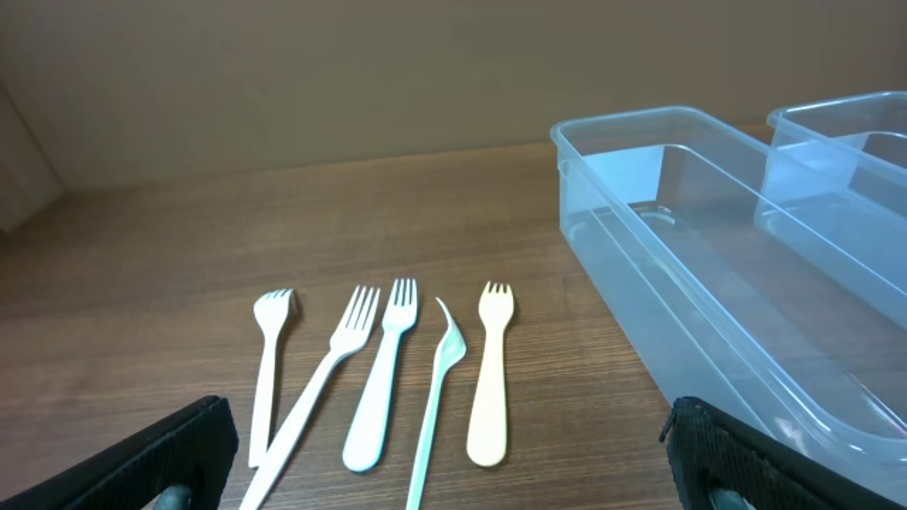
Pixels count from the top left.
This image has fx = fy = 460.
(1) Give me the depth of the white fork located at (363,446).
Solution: 10.5 inches
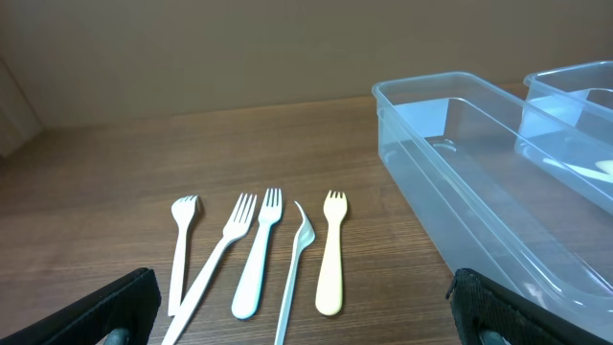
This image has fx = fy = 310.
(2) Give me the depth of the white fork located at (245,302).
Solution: 10.5 inches
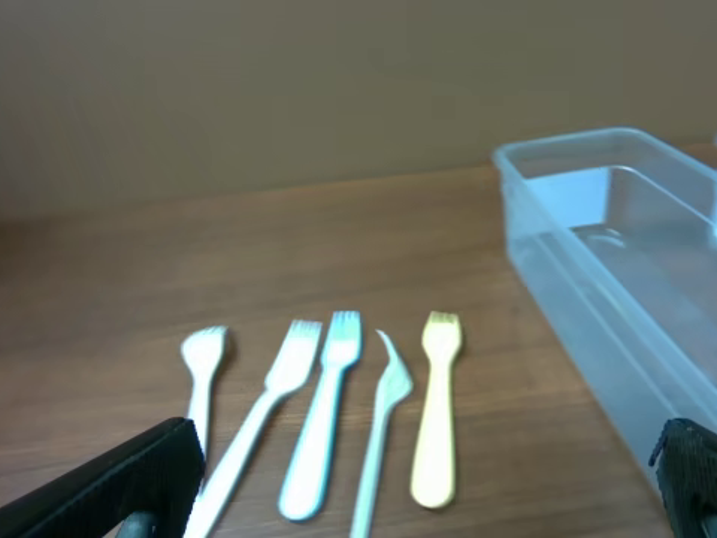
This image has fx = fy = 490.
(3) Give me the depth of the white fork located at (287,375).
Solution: 13.3 inches
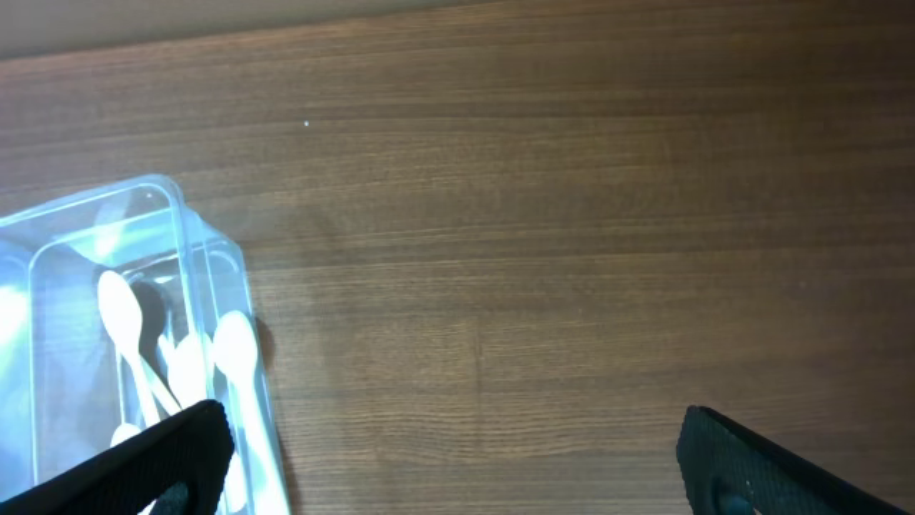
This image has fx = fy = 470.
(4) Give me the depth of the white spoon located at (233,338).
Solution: 13.6 inches
